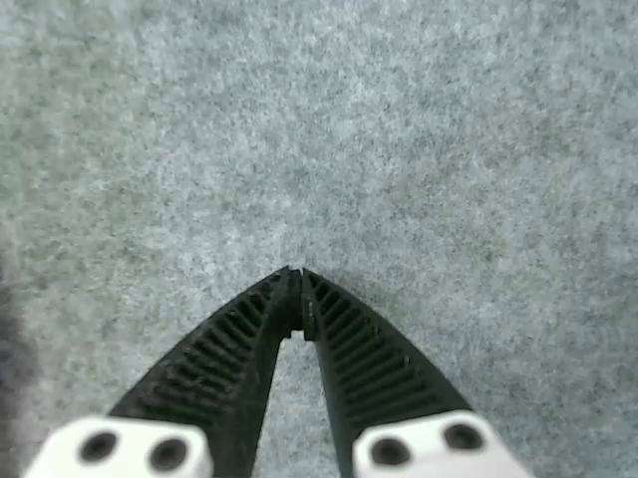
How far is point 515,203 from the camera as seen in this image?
12.9cm

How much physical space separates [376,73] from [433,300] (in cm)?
6.7

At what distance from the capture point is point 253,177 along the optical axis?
0.417 ft

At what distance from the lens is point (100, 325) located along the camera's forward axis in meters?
0.136

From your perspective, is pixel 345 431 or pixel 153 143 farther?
pixel 153 143

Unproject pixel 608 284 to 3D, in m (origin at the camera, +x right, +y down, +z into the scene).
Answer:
(0.087, 0.015, 0.134)

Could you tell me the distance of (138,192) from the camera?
0.422 feet

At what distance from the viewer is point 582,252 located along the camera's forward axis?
0.132 m

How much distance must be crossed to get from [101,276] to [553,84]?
0.138 meters

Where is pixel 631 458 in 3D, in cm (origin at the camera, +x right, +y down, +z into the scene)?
(10.5, 7.5, 14.8)

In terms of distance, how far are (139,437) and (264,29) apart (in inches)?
3.93

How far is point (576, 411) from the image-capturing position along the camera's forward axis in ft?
0.468

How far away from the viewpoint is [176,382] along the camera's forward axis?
0.292 feet

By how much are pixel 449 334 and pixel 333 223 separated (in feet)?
0.160

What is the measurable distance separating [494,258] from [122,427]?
104mm

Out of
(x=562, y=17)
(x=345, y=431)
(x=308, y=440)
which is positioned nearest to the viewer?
(x=345, y=431)

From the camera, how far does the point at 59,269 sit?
13.3 centimetres

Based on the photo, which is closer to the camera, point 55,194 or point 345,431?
point 345,431

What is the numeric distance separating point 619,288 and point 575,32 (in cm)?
7.4

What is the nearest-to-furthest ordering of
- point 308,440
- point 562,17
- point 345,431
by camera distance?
point 345,431 → point 562,17 → point 308,440

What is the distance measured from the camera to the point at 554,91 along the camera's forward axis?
124 millimetres

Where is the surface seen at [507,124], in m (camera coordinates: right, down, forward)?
(0.053, -0.030, 0.125)

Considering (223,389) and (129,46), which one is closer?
(223,389)
